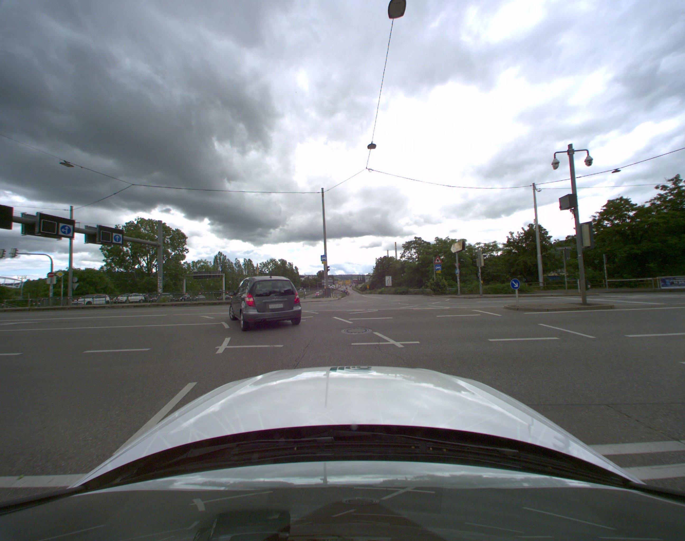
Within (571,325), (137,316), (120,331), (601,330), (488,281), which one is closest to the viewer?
(601,330)

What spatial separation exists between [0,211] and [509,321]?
23808mm

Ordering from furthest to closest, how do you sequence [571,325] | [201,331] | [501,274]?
[501,274] > [201,331] > [571,325]

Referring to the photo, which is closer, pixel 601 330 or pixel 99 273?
pixel 601 330

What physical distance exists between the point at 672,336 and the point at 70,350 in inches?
521

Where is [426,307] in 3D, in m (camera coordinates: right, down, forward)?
(3.62, 1.73, 11.76)

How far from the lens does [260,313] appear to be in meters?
6.89

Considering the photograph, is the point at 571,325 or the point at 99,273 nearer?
the point at 571,325

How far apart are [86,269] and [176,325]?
177 ft

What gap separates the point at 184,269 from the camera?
245 ft

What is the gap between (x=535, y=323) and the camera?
278 inches

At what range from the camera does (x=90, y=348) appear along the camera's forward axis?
20.0 ft

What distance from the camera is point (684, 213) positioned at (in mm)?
24631

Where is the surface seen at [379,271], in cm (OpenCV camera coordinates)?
(1012, 77, 7966)

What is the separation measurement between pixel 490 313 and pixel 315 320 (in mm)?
6119

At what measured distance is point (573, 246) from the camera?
3045cm

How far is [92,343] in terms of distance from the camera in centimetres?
664

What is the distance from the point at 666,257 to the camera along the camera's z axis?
2332 cm

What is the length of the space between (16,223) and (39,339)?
1299 cm

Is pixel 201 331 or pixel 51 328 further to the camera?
pixel 51 328

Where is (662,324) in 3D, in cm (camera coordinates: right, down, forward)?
(792, 138, 643)

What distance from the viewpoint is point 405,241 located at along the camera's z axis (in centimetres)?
5689

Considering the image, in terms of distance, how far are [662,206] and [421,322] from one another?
119 feet
